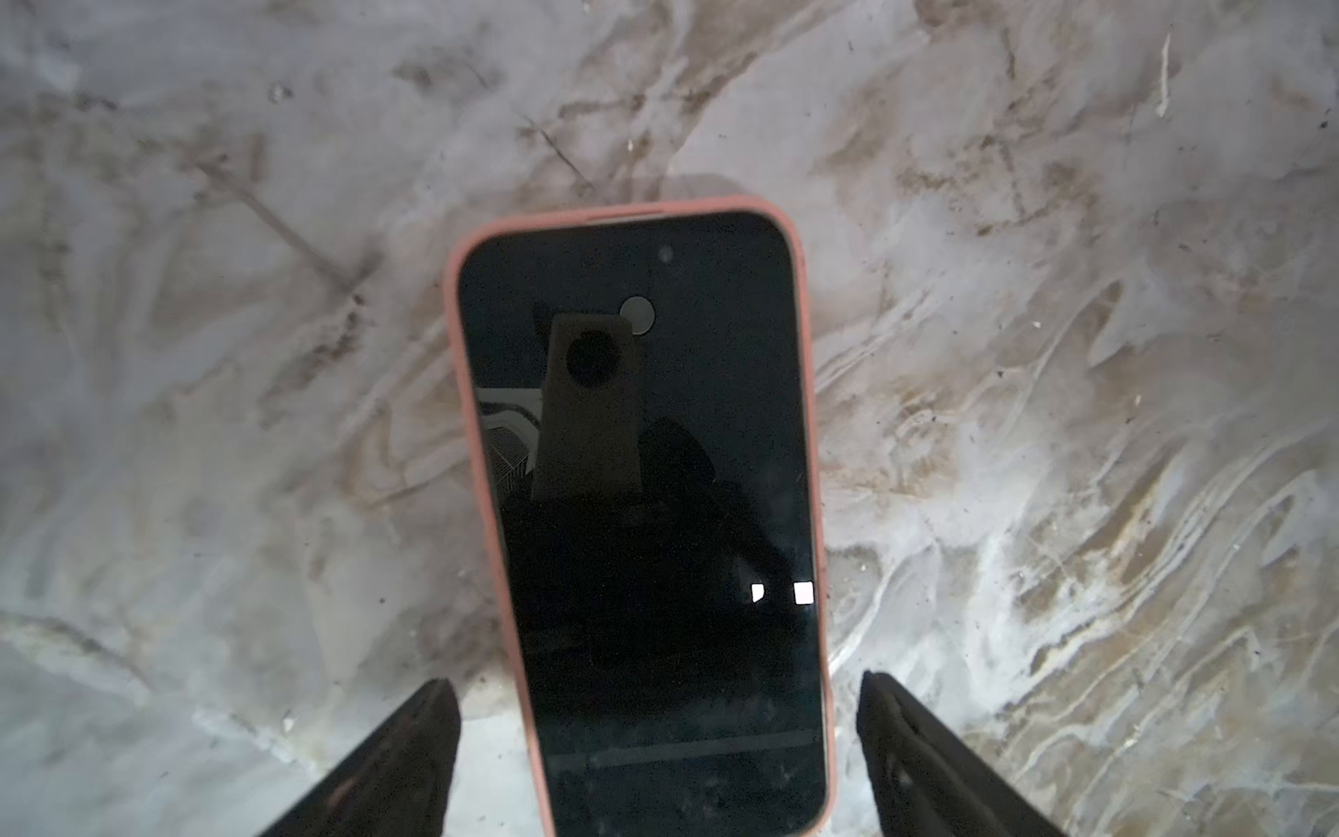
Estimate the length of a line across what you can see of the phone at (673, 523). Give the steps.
Actual size ≈ 7.5 cm
Endpoints: (486, 539), (818, 511)
Apparent size = sqrt((818 - 486)^2 + (539 - 511)^2) = 333 px
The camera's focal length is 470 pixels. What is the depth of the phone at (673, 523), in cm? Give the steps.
Depth = focal length * actual size / apparent size = 470 * 7.5 / 333 = 10.6 cm
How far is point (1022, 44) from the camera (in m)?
0.113
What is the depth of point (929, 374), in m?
0.121
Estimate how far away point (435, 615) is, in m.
0.111
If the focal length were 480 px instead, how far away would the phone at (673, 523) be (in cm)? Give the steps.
Depth = focal length * actual size / apparent size = 480 * 7.5 / 333 = 10.8 cm
